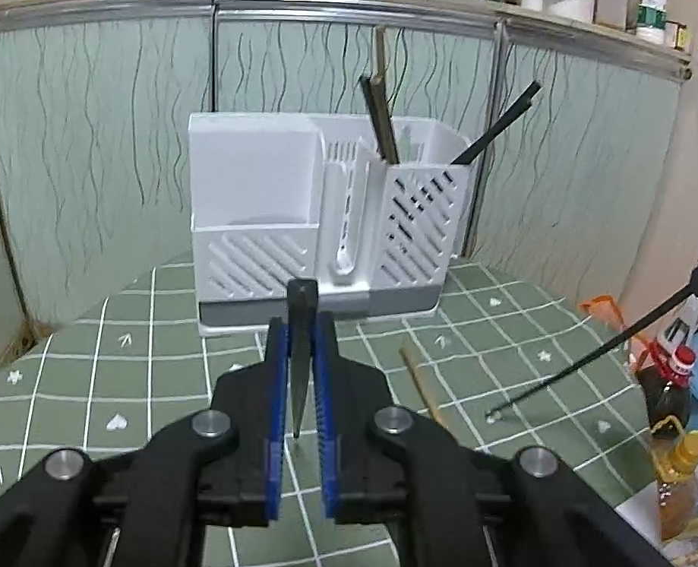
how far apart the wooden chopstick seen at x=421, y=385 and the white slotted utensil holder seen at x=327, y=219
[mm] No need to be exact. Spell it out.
One hundred sixty-one millimetres.
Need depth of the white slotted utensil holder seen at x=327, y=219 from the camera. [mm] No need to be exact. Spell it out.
Three hundred eighty-six millimetres.
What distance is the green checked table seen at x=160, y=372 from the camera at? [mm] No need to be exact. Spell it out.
Three hundred sixty-five millimetres.
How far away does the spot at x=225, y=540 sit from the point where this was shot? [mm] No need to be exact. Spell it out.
Two hundred fifty-four millimetres.
